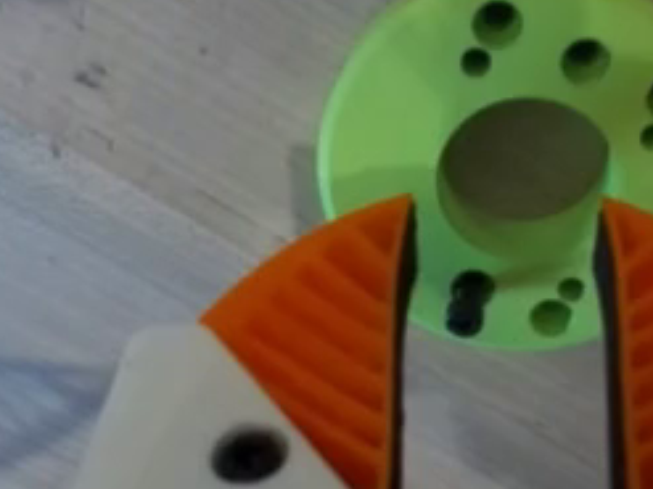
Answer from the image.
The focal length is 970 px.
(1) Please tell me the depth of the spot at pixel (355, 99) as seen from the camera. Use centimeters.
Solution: Around 19.8 centimeters
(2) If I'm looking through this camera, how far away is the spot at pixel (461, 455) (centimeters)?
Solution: Around 26.5 centimeters
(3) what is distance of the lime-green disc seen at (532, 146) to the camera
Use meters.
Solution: Around 0.217 meters
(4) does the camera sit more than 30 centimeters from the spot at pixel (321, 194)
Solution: No
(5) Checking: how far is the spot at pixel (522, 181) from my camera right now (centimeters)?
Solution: Around 22.1 centimeters
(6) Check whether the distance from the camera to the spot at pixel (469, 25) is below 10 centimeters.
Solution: No
